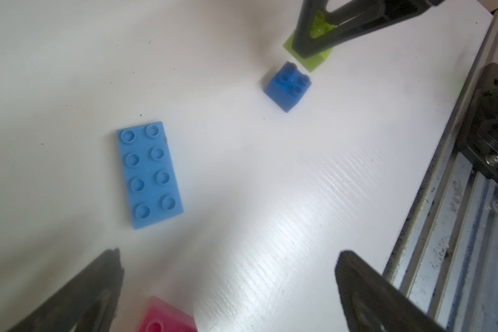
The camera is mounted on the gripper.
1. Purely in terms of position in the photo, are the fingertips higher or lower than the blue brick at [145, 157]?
lower
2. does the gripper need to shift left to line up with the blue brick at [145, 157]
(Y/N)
Y
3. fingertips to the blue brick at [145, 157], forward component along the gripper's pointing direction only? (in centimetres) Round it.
7cm
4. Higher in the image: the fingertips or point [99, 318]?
the fingertips
